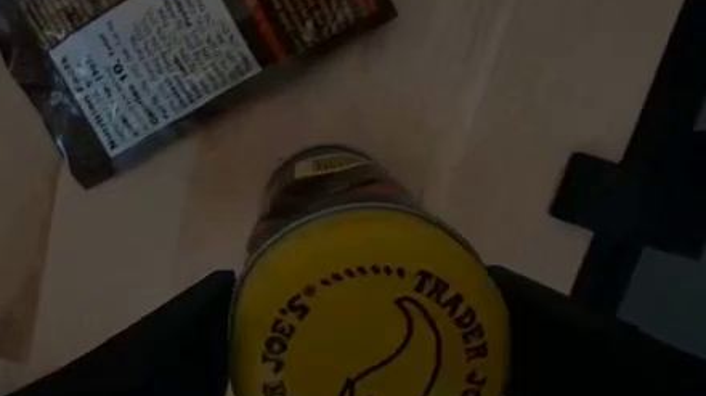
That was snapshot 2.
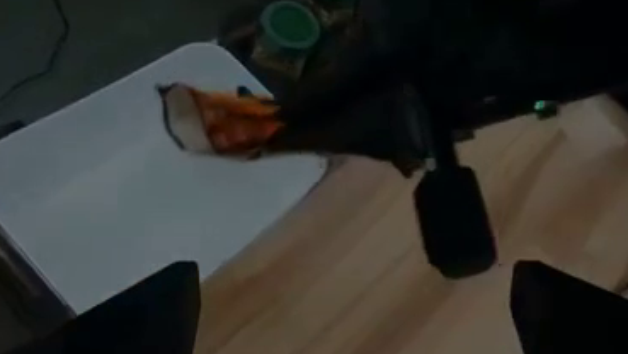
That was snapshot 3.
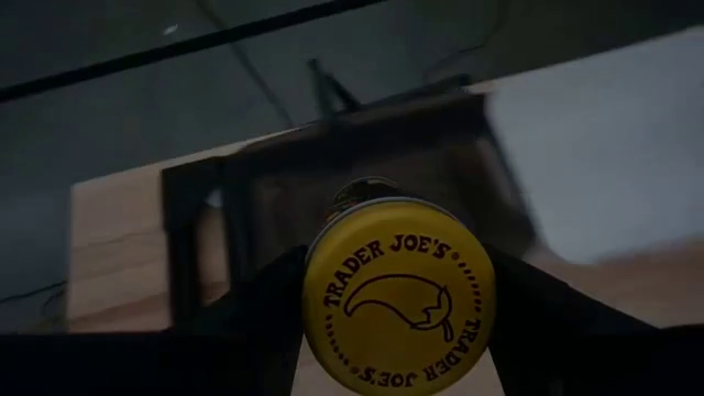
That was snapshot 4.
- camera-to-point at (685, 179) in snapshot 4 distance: 29 cm
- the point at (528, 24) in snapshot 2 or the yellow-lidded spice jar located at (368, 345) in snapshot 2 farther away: the point at (528, 24) in snapshot 2
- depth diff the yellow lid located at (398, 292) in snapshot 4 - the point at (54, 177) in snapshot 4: -139 cm
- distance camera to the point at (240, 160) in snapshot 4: 34 cm
